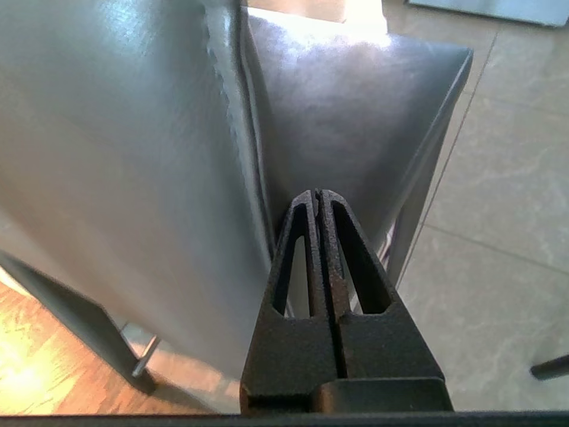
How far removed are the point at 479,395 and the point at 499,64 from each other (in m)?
1.188

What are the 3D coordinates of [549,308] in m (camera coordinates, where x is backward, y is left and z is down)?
(-0.823, -0.582, 0.209)

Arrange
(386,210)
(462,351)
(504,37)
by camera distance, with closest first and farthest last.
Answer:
(386,210) < (462,351) < (504,37)

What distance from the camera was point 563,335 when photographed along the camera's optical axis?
0.786m

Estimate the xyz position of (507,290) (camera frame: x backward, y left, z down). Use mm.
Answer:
(-859, -509, 175)

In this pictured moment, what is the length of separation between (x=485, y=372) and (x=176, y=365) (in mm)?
633

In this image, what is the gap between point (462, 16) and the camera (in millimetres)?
1595

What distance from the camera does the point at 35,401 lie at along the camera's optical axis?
77.6 cm

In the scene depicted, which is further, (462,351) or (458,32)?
(458,32)

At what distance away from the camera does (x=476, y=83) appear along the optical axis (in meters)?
1.332

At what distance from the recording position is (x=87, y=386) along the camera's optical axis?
2.581ft

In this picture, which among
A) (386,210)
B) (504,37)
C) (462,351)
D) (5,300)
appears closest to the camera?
(386,210)

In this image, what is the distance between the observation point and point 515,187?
104.4 cm

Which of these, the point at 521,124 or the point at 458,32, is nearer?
the point at 521,124

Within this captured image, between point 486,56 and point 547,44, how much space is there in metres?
0.248

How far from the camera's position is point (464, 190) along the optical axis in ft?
3.453

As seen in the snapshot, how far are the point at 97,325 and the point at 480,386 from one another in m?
0.705

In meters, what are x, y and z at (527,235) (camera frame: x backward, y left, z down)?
(-0.946, -0.610, 0.056)

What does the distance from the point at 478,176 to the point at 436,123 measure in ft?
2.734

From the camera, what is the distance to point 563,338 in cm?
78.1

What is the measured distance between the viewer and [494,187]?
1053 millimetres

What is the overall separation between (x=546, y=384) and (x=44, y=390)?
3.333ft

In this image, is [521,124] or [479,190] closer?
[479,190]
